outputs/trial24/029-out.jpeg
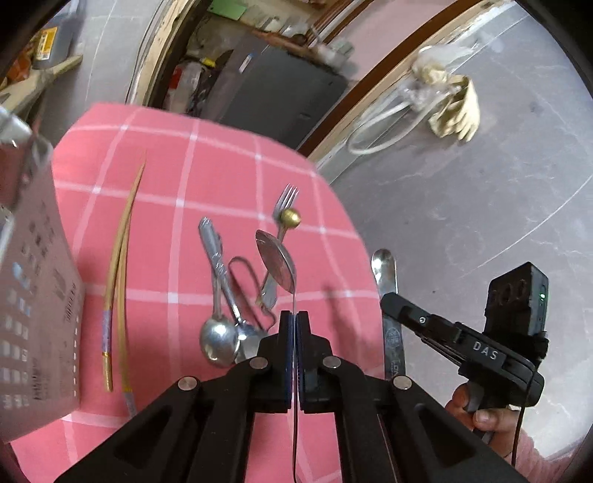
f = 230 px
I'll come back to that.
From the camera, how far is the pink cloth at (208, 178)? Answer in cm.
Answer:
25.4 cm.
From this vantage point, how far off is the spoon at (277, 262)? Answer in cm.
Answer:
15.1 cm.
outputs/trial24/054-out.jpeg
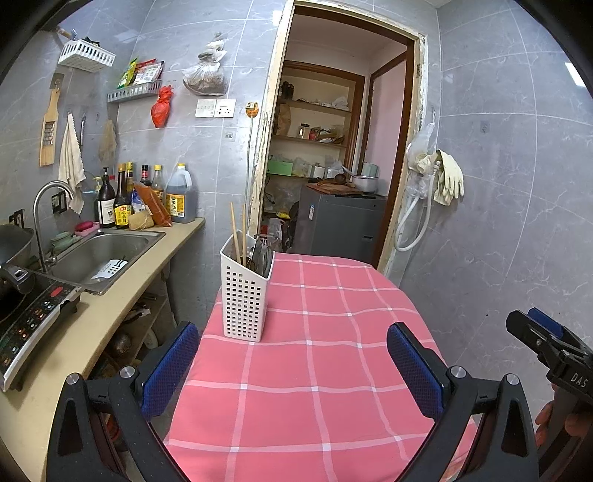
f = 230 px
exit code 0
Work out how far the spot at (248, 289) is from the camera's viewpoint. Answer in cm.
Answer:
34.4 cm.
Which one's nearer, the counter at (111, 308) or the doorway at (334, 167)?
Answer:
The counter.
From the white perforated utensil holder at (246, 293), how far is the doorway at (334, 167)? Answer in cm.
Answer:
201.2 cm.
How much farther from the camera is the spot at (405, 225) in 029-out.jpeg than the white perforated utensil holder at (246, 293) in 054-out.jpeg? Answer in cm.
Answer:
34.4 cm.
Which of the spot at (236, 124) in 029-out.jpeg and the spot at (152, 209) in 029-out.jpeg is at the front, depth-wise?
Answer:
The spot at (152, 209) in 029-out.jpeg.
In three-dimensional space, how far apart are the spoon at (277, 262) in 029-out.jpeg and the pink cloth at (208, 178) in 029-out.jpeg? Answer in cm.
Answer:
17.1 cm.
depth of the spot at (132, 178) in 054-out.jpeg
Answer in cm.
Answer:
75.2 cm.
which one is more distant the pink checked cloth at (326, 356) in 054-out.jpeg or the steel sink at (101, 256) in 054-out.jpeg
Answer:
The steel sink.
